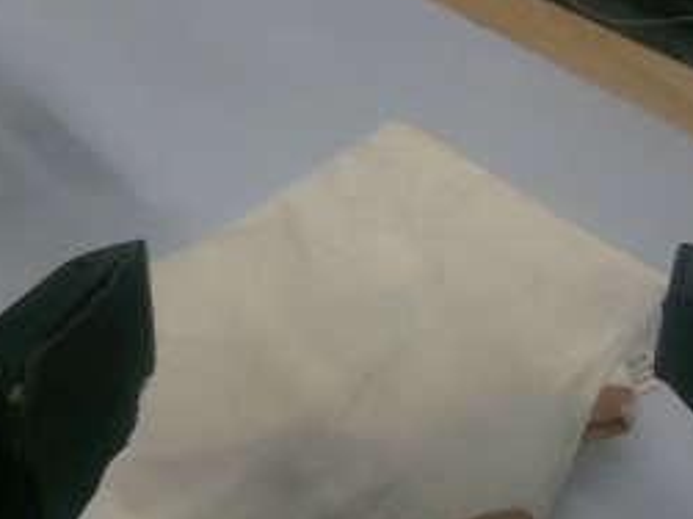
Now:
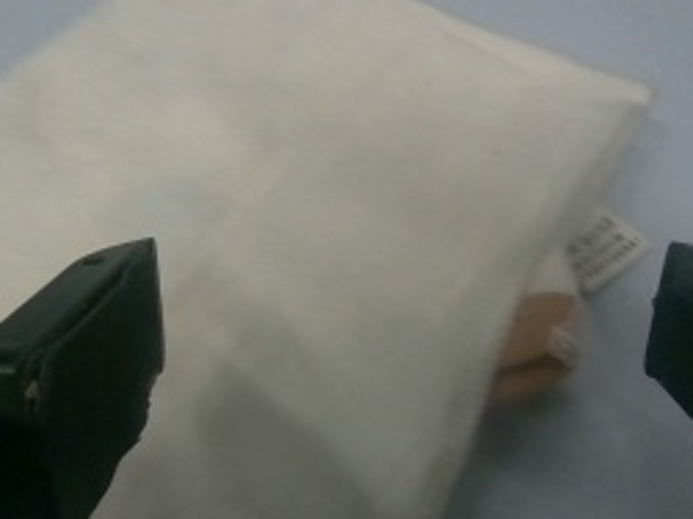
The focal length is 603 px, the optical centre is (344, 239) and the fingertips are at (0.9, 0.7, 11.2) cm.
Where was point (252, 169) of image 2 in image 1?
[433, 287]
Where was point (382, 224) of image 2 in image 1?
[516, 333]
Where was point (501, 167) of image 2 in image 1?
[587, 311]
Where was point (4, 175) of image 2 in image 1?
[277, 265]
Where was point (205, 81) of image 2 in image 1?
[400, 226]
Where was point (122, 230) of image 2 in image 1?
[353, 314]
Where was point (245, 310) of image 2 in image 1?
[434, 372]
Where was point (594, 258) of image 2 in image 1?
[638, 375]
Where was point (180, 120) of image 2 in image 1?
[386, 248]
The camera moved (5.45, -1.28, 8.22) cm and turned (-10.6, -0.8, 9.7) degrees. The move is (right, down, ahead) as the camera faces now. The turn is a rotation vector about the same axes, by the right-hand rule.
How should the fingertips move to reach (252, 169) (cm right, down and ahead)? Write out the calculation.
In image 1: (433, 287)
Lens distortion: small
With the camera's turn undone = (433, 287) rotated by (10.6, 0.8, -9.7) degrees = (439, 159)
Shift in x = 439 − 252 = 187 px
Pixels from centre = 439 − 344 = 95 px
Depth = (focal length × move right − pixels from centre × move ahead) / shift = (603 × 5.45 − 95 × 8.22) / 187 = (3286.35 − 780.9) / 187 = 2505.45 / 187 = 13.4 cm
Right of the camera = (x − centre x) × depth / focal length = (252 − 344) × 13.4 / 603 = -2.0 cm
Down from the camera = (y − centre y) × depth / focal length = (169 − 239) × 13.4 / 603 = -1.6 cm
Offset = (right, down, depth) − fingertips = (-2.0, -1.6, 13.4) − (0.9, 0.7, 11.2) = (-2.9, -2.3, 2.2) cm
Would closing now pinch that exact spot? no
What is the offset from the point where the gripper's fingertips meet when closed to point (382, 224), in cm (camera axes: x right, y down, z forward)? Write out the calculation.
In image 1: (516, 333)
Lens distortion: small
With the camera's turn undone = (516, 333) rotated by (10.6, 0.8, -9.7) degrees = (528, 191)
Shift in x = 528 − 382 = 146 px
Pixels from centre = 528 − 344 = 184 px
Depth = (focal length × move right − pixels from centre × move ahead) / shift = (603 × 5.45 − 184 × 8.22) / 146 = (3286.35 − 1512.48) / 146 = 1773.87 / 146 = 12.1 cm
Right of the camera = (x − centre x) × depth / focal length = (382 − 344) × 12.1 / 603 = 0.8 cm
Down from the camera = (y − centre y) × depth / focal length = (224 − 239) × 12.1 / 603 = -0.3 cm
Offset = (right, down, depth) − fingertips = (0.8, -0.3, 12.1) − (0.9, 0.7, 11.2) = (-0.1, -1.0, 0.9) cm
Would closing now pinch that exact spot? maybe
